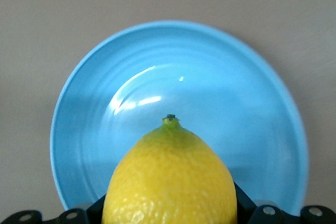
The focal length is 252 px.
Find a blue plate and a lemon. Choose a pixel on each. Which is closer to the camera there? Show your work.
Blue plate: at (258, 102), depth ≈ 18.0 cm
Lemon: at (171, 189), depth ≈ 9.3 cm
Depths: 9.3 < 18.0
Closer to the camera: lemon
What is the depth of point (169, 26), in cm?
17.7
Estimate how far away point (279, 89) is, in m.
0.167
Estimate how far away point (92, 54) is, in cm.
19.4
